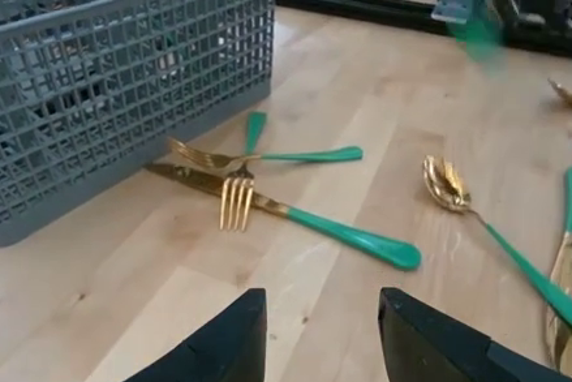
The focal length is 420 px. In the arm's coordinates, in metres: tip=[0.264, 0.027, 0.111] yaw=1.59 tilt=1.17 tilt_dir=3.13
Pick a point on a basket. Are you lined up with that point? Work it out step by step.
Basket: at (31, 95)
Spot straight below the gripper: below the picture
Gap right in the picture ≈ -0.162 m
Gap up in the picture ≈ 0.181 m
Picture right, in the arm's axes = (cos(yaw), sin(yaw)) = (cos(1.59), sin(1.59)) = (-0.019, 1.000)
Picture up, in the arm's axes = (-sin(yaw), cos(yaw)) = (-1.000, -0.019)
Move = gap right × picture right + gap up × picture up = -0.162 × (-0.019, 1.000) + 0.181 × (-1.000, -0.019) = (-0.178, -0.165) m
Goal = tip + move = (0.264, 0.027) + (-0.178, -0.165) = (0.086, -0.138) m
Length of the move = √((-0.178)² + (-0.165)²) = 0.243 m
Lined up (within 0.02 m)? 0.243 ≥ 0.02, so no
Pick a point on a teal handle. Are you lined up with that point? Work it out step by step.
Teal handle: at (390, 249)
Spot straight below the gripper: below the picture
Gap right in the picture ≈ 0.070 m
Gap up in the picture ≈ 0.138 m
Picture right, in the arm's axes = (cos(yaw), sin(yaw)) = (cos(1.59), sin(1.59)) = (-0.019, 1.000)
Picture up, in the arm's axes = (-sin(yaw), cos(yaw)) = (-1.000, -0.019)
Move = gap right × picture right + gap up × picture up = 0.070 × (-0.019, 1.000) + 0.138 × (-1.000, -0.019) = (-0.139, 0.067) m
Goal = tip + move = (0.264, 0.027) + (-0.139, 0.067) = (0.125, 0.094) m
Length of the move = √((-0.139)² + 0.067²) = 0.154 m
Lined up (within 0.02 m)? 0.154 ≥ 0.02, so no
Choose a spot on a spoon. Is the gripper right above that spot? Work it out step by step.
Spoon: at (444, 184)
Spot straight below the gripper: below the picture
Gap right in the picture ≈ 0.123 m
Gap up in the picture ≈ 0.204 m
Picture right, in the arm's axes = (cos(yaw), sin(yaw)) = (cos(1.59), sin(1.59)) = (-0.019, 1.000)
Picture up, in the arm's axes = (-sin(yaw), cos(yaw)) = (-1.000, -0.019)
Move = gap right × picture right + gap up × picture up = 0.123 × (-0.019, 1.000) + 0.204 × (-1.000, -0.019) = (-0.206, 0.119) m
Goal = tip + move = (0.264, 0.027) + (-0.206, 0.119) = (0.058, 0.146) m
Length of the move = √((-0.206)² + 0.119²) = 0.238 m
Lined up (within 0.02 m)? 0.238 ≥ 0.02, so no
